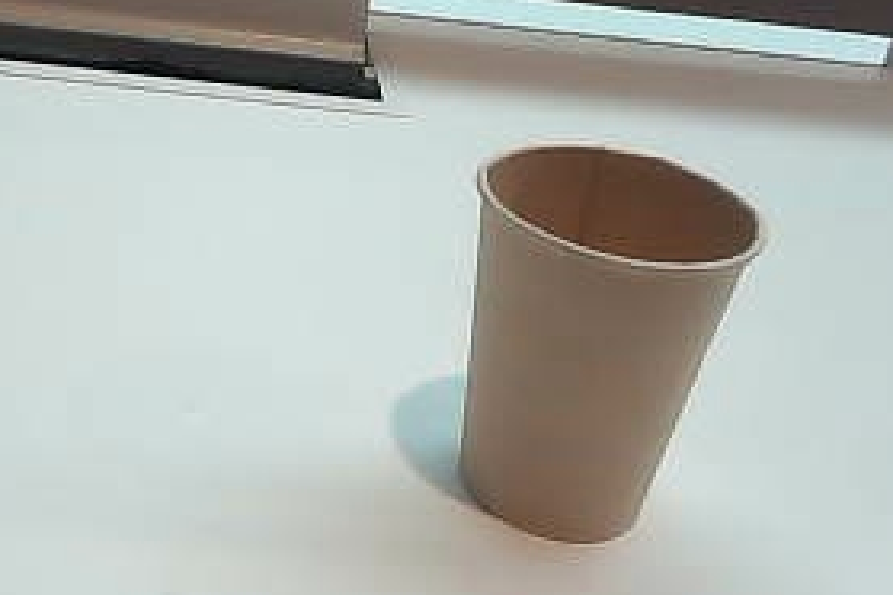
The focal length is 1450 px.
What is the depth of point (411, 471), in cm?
41.9
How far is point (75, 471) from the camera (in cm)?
40.1
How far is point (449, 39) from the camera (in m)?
0.786
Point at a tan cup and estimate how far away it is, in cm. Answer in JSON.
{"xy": [603, 337], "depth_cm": 36.3}
